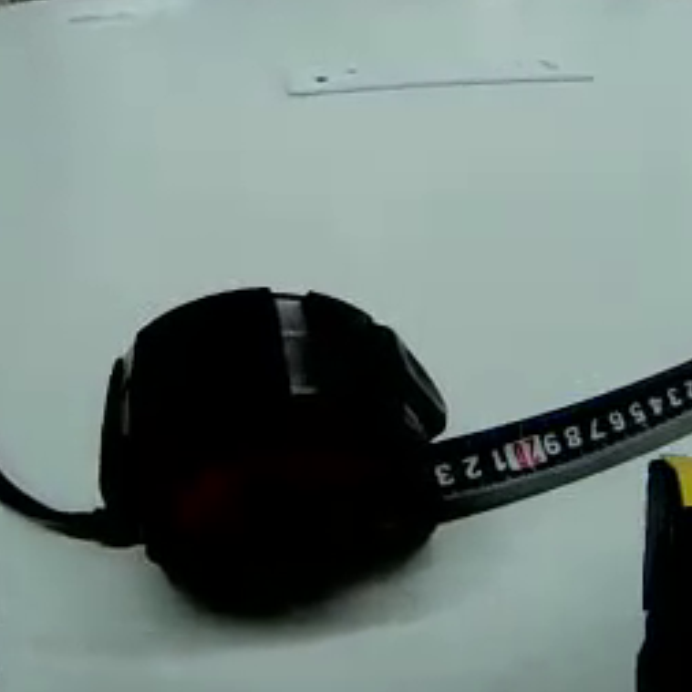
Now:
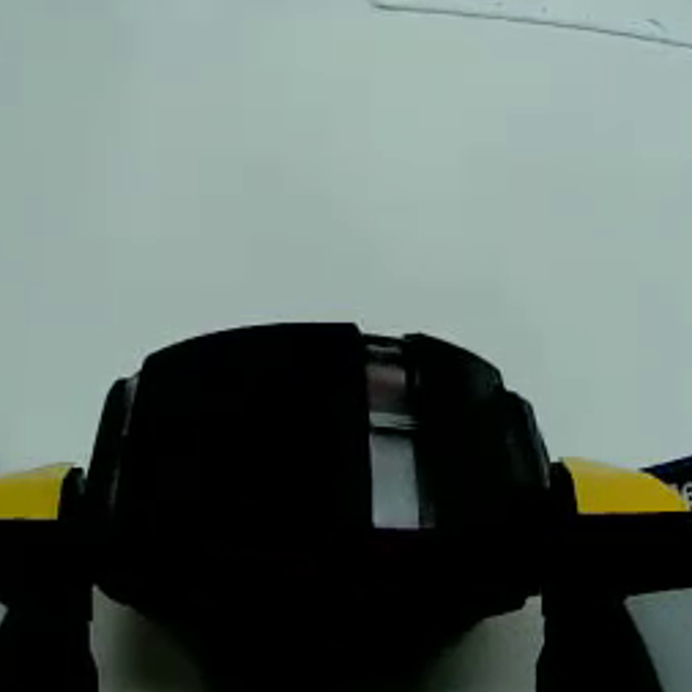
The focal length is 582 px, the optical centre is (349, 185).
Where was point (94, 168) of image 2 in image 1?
[72, 252]
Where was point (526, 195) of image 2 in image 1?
[435, 226]
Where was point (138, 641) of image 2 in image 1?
[160, 594]
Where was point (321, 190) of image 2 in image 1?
[262, 246]
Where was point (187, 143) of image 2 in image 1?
[147, 224]
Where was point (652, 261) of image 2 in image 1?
[551, 261]
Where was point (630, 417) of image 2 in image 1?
[542, 382]
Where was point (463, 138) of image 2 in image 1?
[378, 189]
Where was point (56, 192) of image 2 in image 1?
[43, 274]
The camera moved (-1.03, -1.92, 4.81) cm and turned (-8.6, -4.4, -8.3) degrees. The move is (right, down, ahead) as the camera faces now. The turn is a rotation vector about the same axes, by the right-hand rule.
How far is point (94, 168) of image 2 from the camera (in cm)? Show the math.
In image 1: (72, 252)
Lens distortion: too large to triangulate
Depth ≈ 23.3 cm
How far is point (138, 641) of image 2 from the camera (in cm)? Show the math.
In image 1: (160, 594)
Lens distortion: too large to triangulate
Depth ≈ 10.2 cm
